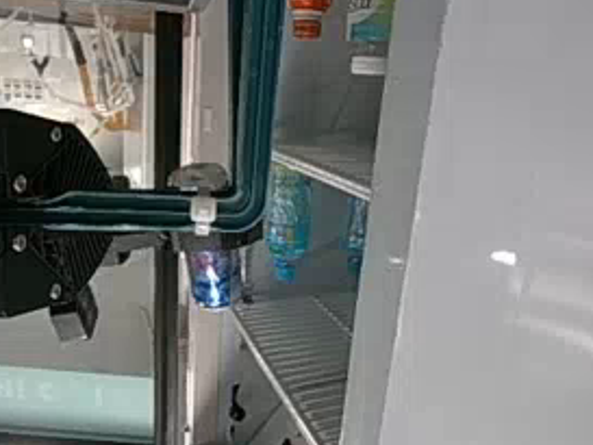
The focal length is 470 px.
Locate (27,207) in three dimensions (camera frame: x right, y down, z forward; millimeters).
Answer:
(-77, -4, 129)

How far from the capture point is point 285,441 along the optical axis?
856 millimetres

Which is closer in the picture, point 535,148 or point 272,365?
point 535,148

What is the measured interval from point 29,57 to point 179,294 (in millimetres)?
469

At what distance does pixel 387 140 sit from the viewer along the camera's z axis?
11.09 inches

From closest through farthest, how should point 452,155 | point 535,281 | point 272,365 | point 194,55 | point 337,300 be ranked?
point 452,155, point 535,281, point 272,365, point 194,55, point 337,300

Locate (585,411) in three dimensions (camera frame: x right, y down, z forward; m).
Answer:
(0.221, 0.146, 0.381)

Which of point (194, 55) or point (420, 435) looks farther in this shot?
point (194, 55)

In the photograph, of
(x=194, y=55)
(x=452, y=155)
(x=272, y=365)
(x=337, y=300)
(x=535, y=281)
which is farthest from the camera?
(x=337, y=300)

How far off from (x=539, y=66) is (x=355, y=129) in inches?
21.34

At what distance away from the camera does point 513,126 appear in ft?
0.916

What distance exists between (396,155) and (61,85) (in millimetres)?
677

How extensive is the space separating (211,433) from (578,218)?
2.627 ft

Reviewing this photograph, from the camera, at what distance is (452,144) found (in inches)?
10.48

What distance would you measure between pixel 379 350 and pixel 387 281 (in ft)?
0.154

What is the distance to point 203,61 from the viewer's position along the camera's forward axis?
2.483 feet

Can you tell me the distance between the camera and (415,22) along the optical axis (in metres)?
0.255

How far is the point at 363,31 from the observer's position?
1.622 feet

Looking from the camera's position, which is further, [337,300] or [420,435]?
[337,300]

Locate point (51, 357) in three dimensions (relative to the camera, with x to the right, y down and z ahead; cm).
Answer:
(-46.1, 25.3, 85.3)

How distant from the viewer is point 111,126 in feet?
2.555

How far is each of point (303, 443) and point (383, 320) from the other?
0.633 m

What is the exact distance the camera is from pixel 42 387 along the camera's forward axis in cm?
86.8
